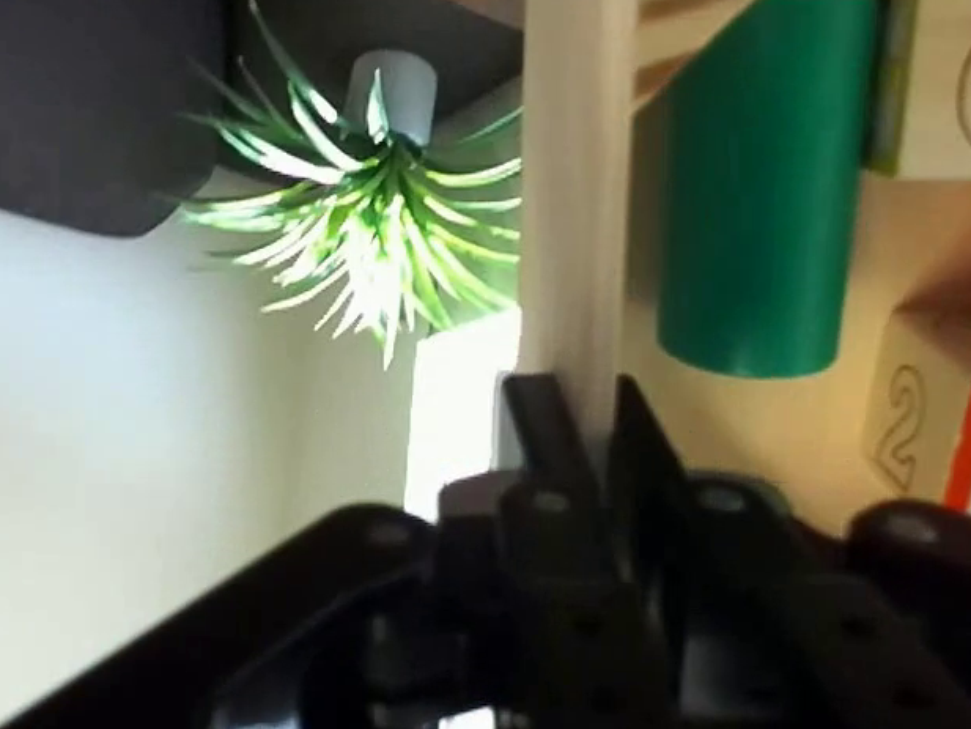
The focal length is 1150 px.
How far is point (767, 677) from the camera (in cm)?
10.2
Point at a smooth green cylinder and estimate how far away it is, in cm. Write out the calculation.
Position in the image: (771, 95)
Endpoints: (667, 167), (856, 191)
Span in the image = √((856 − 667)² + (191 − 167)²) = 191 px
True span ≈ 2.9 cm
Distance = focal length × true span ÷ span in the image = 1150 × 2.9 ÷ 191 = 17.5 cm
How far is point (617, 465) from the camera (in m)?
0.143
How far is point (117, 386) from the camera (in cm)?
136.8
